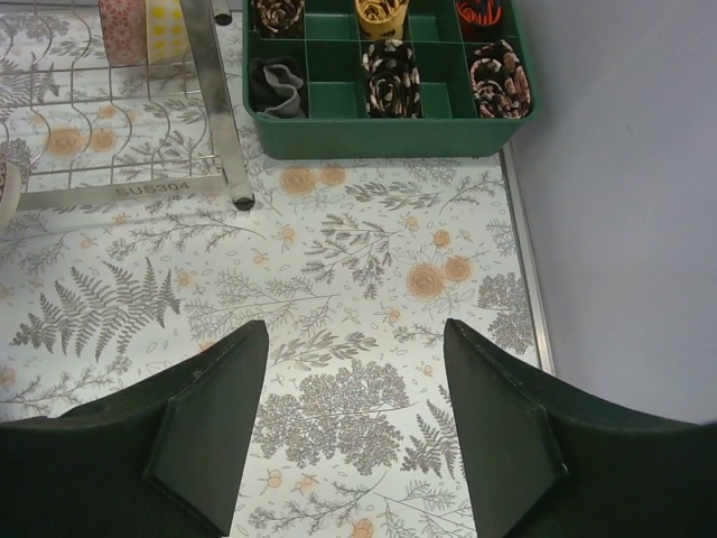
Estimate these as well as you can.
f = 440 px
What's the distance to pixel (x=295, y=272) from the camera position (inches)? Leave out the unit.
18.3
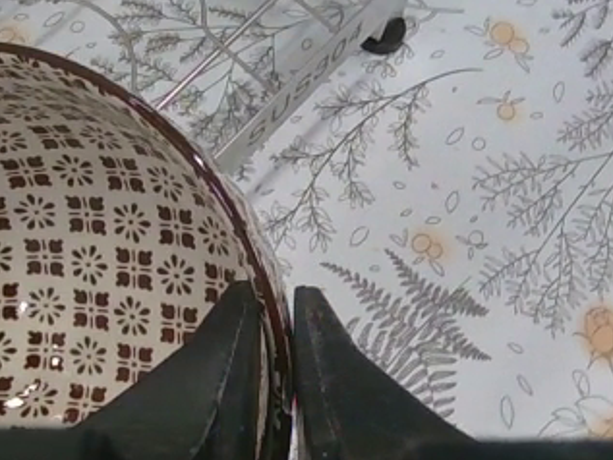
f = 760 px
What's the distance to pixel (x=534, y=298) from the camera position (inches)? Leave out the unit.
12.7
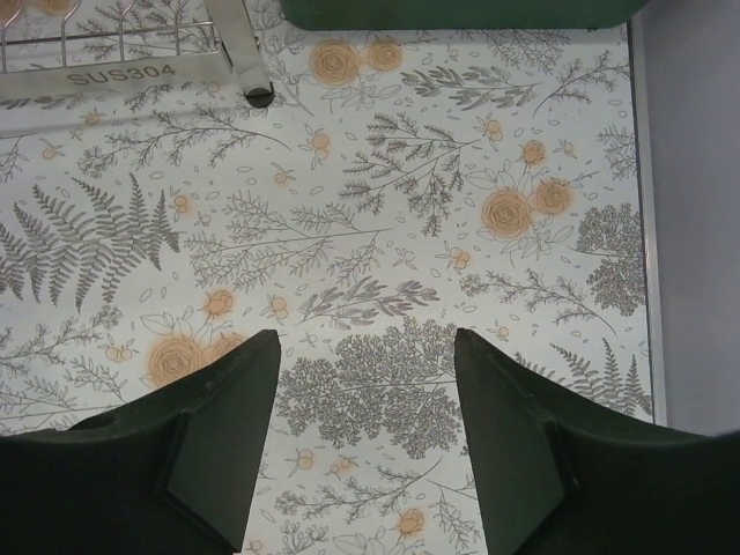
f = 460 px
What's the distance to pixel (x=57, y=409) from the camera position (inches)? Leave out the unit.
13.1
